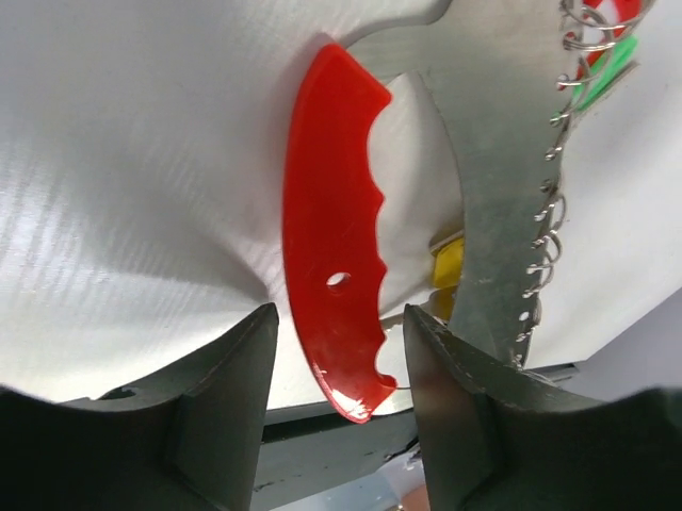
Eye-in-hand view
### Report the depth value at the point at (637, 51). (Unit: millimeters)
142 mm.

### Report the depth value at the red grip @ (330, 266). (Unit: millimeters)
119 mm.

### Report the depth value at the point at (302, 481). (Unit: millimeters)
353 mm.

